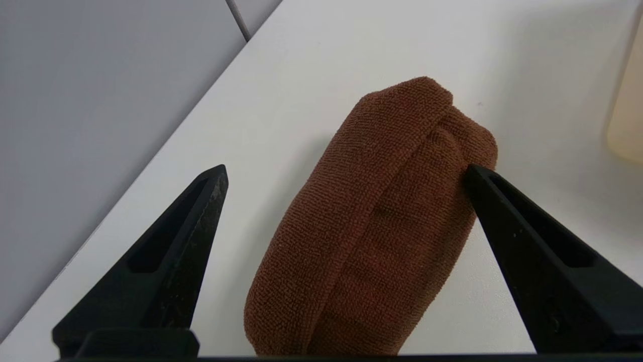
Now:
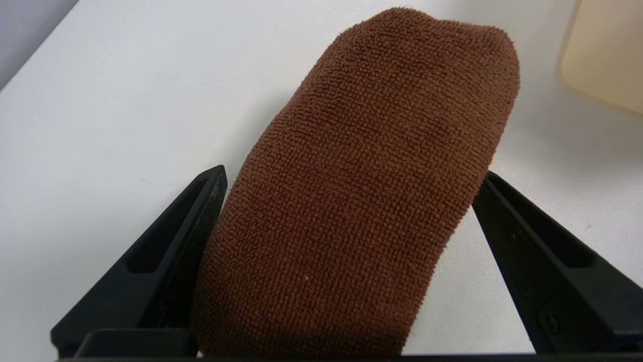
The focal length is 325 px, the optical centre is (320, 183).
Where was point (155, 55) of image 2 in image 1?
[254, 129]
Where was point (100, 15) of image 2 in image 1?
[213, 99]
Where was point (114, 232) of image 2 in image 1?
[219, 271]
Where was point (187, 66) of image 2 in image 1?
[278, 137]
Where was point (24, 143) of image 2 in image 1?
[156, 198]
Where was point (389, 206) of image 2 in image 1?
moved
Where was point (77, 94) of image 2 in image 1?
[195, 160]
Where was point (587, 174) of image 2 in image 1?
[640, 234]
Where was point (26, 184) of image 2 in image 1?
hidden
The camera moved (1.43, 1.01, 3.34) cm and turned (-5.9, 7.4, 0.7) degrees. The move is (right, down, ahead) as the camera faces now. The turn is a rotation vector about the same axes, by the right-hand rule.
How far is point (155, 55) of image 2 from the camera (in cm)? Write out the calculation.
Match in image 1: (254, 129)
Lens distortion: small
With the camera's turn undone = (254, 129) rotated by (5.9, -7.4, -0.7) degrees = (206, 92)
Disparity in x = 206 − 155 = 51 px
Pixels from centre = 206 − 320 = -114 px
Depth = (focal length × move right − pixels from centre × move ahead) / disparity = (325 × 1.43 − (-114) × 3.34) / 51 = (464.75 − (-380.76)) / 51 = 845.51 / 51 = 16.6 cm
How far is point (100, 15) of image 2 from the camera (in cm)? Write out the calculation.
Match in image 1: (213, 99)
Lens distortion: small
With the camera's turn undone = (213, 99) rotated by (5.9, -7.4, -0.7) degrees = (158, 58)
Disparity in x = 158 − 100 = 58 px
Pixels from centre = 158 − 320 = -162 px
Depth = (focal length × move right − pixels from centre × move ahead) / disparity = (325 × 1.43 − (-162) × 3.34) / 58 = (464.75 − (-541.08)) / 58 = 1005.83 / 58 = 17.3 cm
